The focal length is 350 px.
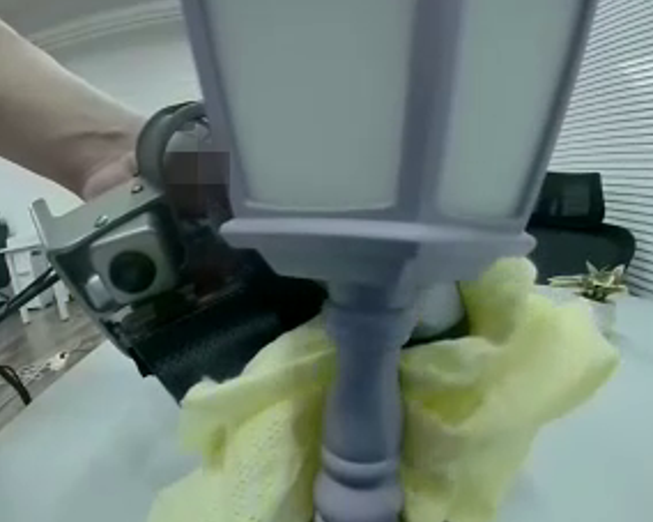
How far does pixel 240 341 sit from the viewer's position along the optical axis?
13.7cm

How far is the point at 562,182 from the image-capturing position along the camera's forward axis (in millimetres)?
891

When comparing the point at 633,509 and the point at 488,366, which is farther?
the point at 633,509

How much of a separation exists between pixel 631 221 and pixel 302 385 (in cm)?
108.0

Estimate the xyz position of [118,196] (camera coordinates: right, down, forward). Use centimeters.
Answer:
(-8.2, -3.0, 13.5)

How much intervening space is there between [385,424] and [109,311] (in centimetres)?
12.6

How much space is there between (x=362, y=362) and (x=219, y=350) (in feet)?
0.297

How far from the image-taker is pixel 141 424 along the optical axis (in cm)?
18.3

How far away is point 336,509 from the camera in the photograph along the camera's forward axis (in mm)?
61

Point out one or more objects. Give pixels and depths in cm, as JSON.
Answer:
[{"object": "cloth", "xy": [500, 403], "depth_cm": 7.2}]

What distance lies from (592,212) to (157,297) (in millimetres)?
1007

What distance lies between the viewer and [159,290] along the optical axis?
13.7 cm

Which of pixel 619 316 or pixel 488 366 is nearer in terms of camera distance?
pixel 488 366

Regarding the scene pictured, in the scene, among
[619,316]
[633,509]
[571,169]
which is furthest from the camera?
[571,169]

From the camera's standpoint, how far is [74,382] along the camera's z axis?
0.245 m

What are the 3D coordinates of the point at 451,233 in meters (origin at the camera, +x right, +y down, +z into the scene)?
(0.018, -0.004, 0.049)

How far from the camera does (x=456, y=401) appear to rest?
74mm

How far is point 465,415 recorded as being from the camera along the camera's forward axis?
0.072 m
